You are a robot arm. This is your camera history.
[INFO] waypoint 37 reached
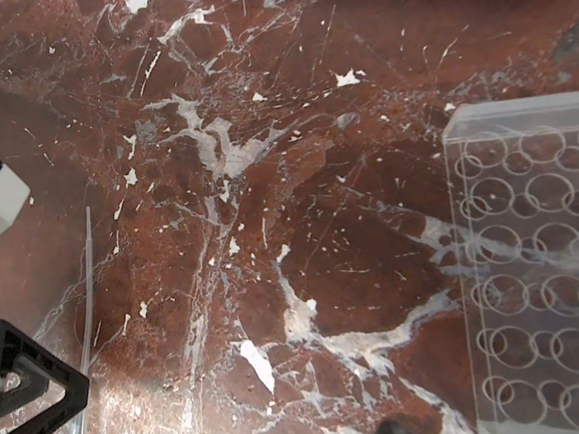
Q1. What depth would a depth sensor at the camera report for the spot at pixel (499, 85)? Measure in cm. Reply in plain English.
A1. In this image, the depth of the spot at pixel (499, 85) is roughly 25.9 centimetres.

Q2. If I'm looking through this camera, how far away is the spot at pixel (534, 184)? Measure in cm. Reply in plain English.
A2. Along the camera's viewing axis, the spot at pixel (534, 184) is 24.6 centimetres out.

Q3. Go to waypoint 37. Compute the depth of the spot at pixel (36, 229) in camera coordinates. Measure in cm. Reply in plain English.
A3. Along the camera's viewing axis, the spot at pixel (36, 229) is 27.5 centimetres out.

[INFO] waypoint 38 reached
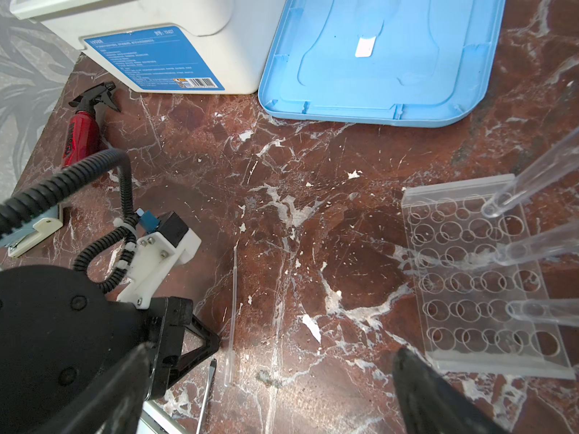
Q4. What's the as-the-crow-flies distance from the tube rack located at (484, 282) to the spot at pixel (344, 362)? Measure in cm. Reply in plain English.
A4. The 3D distance between the tube rack located at (484, 282) and the spot at pixel (344, 362) comes to 13.7 centimetres.

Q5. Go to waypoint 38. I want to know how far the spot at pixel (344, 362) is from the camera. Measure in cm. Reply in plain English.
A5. The depth at the spot at pixel (344, 362) is 23.6 centimetres.

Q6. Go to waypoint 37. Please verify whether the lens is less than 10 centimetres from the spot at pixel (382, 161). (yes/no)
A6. No.

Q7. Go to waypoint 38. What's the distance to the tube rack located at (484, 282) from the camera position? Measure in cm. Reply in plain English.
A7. The camera is separated from the tube rack located at (484, 282) by 22.2 centimetres.

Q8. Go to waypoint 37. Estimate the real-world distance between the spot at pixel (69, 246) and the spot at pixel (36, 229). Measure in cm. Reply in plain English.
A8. The 3D distance between the spot at pixel (69, 246) and the spot at pixel (36, 229) comes to 3.2 centimetres.

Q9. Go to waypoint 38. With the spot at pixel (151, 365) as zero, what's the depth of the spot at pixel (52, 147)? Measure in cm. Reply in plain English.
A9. The front-to-back separation from the spot at pixel (151, 365) back to the spot at pixel (52, 147) is 32.4 centimetres.

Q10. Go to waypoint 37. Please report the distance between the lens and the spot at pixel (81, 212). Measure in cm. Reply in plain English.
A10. The range from the camera to the spot at pixel (81, 212) is 27.3 centimetres.

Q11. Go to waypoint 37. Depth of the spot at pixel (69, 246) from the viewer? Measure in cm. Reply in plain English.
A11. The spot at pixel (69, 246) is at a depth of 27.0 centimetres.

